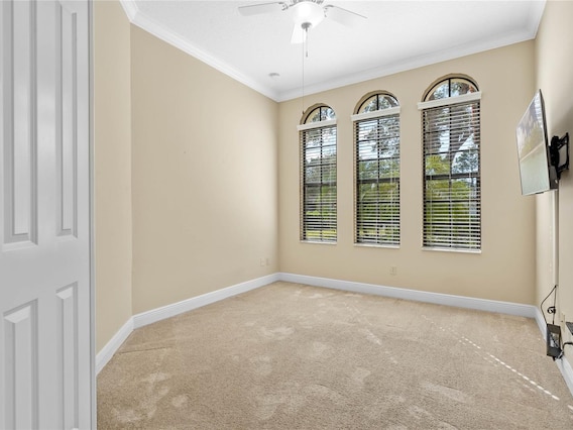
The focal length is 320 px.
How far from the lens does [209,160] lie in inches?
161

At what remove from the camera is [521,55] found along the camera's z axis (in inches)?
136

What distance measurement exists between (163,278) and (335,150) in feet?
10.0

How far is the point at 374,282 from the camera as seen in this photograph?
447cm

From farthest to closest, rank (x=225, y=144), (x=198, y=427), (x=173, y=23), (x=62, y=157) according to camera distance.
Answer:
(x=225, y=144) > (x=173, y=23) > (x=198, y=427) > (x=62, y=157)

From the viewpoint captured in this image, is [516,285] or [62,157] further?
[516,285]

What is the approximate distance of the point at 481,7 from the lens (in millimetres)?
3061

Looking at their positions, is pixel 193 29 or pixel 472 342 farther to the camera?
pixel 193 29

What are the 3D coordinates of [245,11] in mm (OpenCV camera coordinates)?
(-338, -1698, 2657)

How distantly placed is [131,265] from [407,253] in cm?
330

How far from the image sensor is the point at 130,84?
317cm

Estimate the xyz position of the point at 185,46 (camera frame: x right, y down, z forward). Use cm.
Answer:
(-117, -195, 372)

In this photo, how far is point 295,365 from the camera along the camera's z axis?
2.41 metres

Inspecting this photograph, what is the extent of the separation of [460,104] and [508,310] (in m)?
2.51

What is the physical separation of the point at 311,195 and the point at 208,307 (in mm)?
2382

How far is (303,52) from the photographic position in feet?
13.0

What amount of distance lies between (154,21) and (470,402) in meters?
4.25

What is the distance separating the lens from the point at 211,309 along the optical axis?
3850mm

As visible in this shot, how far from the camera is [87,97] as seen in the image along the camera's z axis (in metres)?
1.52

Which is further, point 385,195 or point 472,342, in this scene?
point 385,195

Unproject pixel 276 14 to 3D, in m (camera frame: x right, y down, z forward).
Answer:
(-0.09, -2.01, 3.18)

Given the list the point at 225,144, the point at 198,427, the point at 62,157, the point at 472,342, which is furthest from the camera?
the point at 225,144

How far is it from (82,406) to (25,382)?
0.42 metres
